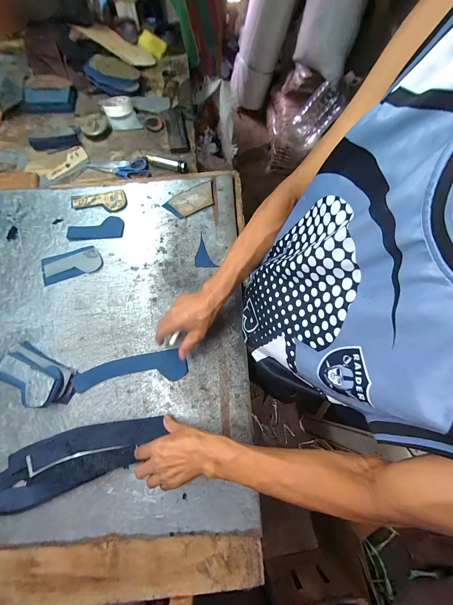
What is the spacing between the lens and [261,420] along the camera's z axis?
1281 millimetres

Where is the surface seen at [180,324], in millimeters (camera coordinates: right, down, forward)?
(-85, 42, 434)

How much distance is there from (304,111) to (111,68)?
3.716 ft

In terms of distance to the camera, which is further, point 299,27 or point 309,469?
point 299,27

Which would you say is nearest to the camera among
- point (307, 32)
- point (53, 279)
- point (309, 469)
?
point (309, 469)

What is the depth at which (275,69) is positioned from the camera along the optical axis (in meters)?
1.58

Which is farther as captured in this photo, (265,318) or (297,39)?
(297,39)

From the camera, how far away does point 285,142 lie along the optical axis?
4.964 feet

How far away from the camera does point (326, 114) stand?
1.42 m

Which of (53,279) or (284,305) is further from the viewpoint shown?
(53,279)

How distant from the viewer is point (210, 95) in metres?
0.97

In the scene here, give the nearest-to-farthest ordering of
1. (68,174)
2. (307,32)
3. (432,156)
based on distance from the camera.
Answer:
(432,156)
(68,174)
(307,32)

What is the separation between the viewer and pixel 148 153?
65.3cm

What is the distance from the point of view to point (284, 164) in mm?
1656

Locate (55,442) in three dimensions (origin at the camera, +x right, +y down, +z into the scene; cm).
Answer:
(-29.6, 24.4, 40.6)

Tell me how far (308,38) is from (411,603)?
272.2 centimetres

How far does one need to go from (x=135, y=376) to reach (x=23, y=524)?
0.30 m

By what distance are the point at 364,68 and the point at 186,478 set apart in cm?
204.6

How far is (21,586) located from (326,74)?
2358mm

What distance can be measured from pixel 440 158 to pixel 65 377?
607mm

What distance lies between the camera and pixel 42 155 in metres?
0.66

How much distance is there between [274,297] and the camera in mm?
353

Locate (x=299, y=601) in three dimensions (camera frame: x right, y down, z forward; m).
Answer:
(0.298, 1.221, 0.941)
